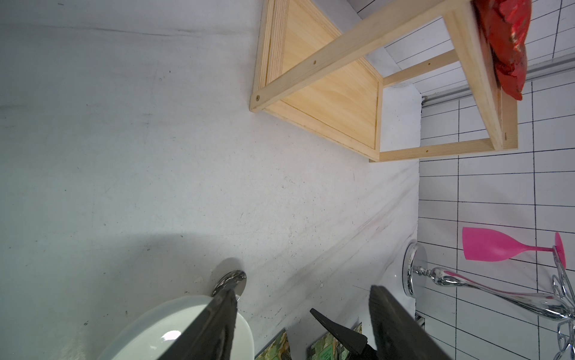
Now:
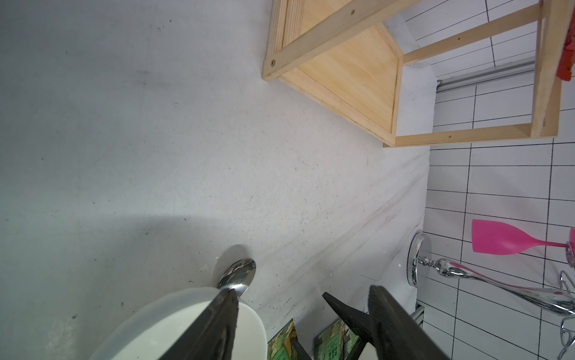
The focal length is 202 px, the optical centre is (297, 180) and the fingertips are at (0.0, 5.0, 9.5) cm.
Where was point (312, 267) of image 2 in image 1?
[302, 278]
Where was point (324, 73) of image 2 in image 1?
[305, 102]
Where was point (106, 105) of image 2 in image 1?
[116, 143]
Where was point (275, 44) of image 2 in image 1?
[259, 82]
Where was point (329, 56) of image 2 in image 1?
[310, 87]
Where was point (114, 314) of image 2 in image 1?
[119, 321]
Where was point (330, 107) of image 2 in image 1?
[312, 131]
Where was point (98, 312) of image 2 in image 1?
[105, 319]
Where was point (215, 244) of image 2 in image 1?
[208, 258]
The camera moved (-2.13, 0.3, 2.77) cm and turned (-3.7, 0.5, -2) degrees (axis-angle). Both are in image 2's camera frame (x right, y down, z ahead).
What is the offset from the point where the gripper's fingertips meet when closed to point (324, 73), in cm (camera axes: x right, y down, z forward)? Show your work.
In image 1: (305, 102)
Lens distortion: small
With the camera's turn undone = (305, 102) rotated by (3.7, -0.5, 2) degrees = (306, 87)
Shift in x = 306 - 324 = -18 px
Pixels from centre = 306 - 297 = 9 px
Depth = (focal length · move right - pixels from centre · move ahead) / shift = (202 · (-2.13) - 9 · 2.77) / (-18) = (-430.26 - 24.93) / (-18) = -455.19 / (-18) = 25.3 cm
Right of the camera ≈ 3.4 cm
Down from the camera ≈ -12.6 cm
Offset = (right, down, depth) - fingertips = (3.4, -12.6, 25.3) - (0.0, 5.0, 9.5) = (3.4, -17.6, 15.8) cm
Between the fingers? no
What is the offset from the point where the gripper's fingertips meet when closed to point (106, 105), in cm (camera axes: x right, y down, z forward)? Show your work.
In image 1: (116, 143)
Lens distortion: small, but non-square pixels can throw off triangulation
Estimated depth ≈ 13.9 cm
Right of the camera ≈ -13.2 cm
Down from the camera ≈ -4.9 cm
Offset = (right, down, depth) - fingertips = (-13.2, -4.9, 13.9) - (0.0, 5.0, 9.5) = (-13.2, -9.9, 4.4) cm
Between the fingers? no
